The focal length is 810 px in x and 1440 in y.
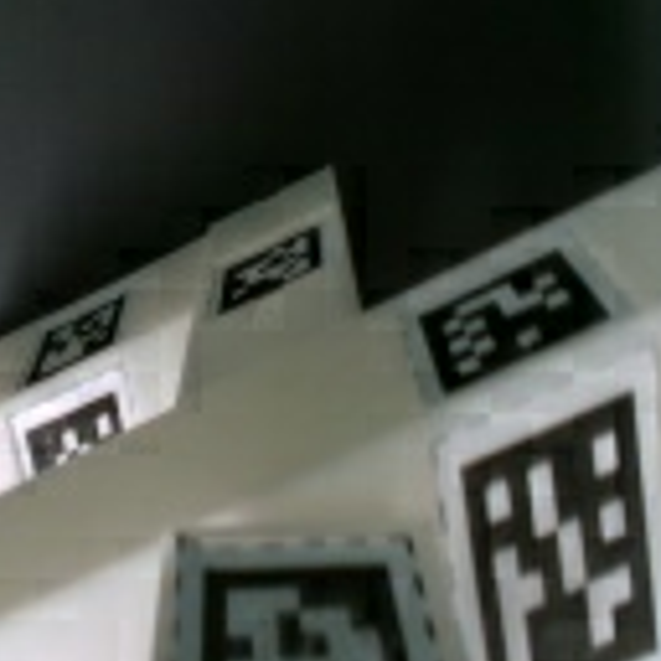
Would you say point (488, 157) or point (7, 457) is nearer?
point (7, 457)

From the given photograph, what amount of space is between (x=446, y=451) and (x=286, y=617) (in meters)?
0.028

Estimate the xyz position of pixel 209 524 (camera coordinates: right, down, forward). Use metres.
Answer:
(-0.016, 0.014, 0.103)

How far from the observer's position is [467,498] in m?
0.101

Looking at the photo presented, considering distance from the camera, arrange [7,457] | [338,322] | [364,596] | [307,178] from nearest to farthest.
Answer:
1. [364,596]
2. [338,322]
3. [7,457]
4. [307,178]

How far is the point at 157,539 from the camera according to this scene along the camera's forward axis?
0.104 meters

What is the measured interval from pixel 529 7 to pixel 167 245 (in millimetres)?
88

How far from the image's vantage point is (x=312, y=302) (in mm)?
142

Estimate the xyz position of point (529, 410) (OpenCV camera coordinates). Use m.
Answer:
(0.023, 0.005, 0.100)

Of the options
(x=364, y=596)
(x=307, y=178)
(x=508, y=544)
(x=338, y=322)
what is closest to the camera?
(x=364, y=596)

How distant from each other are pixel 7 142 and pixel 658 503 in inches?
5.75

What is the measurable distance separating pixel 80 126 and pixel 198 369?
0.218ft

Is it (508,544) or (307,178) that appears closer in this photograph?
(508,544)

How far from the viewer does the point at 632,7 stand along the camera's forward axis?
192 millimetres

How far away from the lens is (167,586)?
0.083 meters

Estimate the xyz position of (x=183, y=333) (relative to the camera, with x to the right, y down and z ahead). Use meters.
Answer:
(-0.031, 0.000, 0.170)

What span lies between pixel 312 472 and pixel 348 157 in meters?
0.097

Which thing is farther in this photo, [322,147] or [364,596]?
[322,147]

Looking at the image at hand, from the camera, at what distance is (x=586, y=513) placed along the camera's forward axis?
4.02 inches

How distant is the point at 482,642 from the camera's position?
10.4 cm

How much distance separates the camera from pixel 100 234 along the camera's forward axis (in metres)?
0.190

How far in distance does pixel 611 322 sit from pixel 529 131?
97 mm

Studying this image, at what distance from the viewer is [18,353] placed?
0.182m
